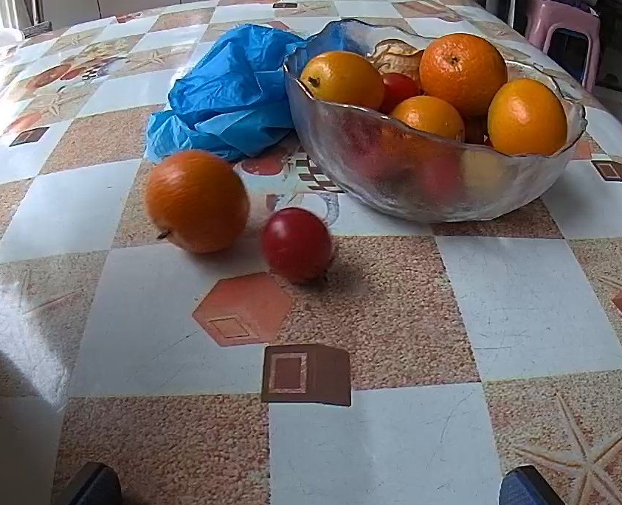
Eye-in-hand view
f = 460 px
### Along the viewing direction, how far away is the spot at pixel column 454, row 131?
Approximately 0.172 m.

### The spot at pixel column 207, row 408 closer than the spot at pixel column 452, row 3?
Yes.

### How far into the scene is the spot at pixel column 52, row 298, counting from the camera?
Approximately 0.151 m.

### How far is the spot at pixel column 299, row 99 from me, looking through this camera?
Approximately 0.160 m.

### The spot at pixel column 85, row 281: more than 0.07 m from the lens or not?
Yes.

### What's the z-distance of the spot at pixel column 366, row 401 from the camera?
Approximately 0.122 m.

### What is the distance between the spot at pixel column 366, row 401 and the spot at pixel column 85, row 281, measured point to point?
Approximately 0.111 m.

